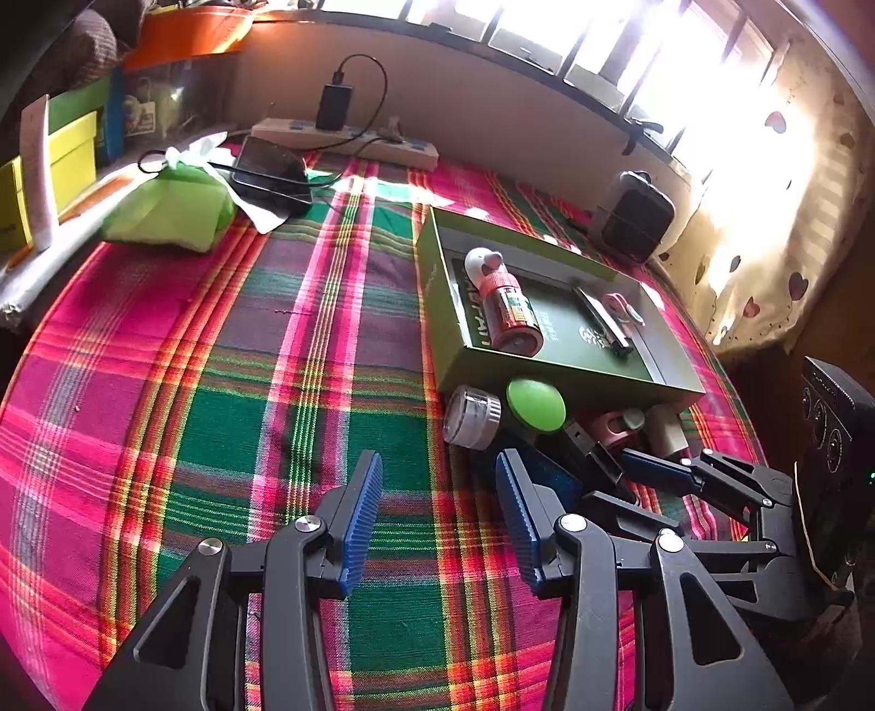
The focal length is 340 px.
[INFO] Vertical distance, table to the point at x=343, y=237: 0.0cm.
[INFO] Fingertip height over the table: 1.9cm.
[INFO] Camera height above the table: 13.6cm.
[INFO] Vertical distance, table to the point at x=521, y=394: 3.1cm.
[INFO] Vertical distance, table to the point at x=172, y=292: 0.0cm.
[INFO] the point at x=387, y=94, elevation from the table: 8.0cm.
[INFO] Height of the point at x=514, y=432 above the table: 1.9cm.
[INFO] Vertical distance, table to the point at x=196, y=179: 5.4cm.
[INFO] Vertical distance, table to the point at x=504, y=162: 2.3cm.
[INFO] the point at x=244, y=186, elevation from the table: 2.9cm.
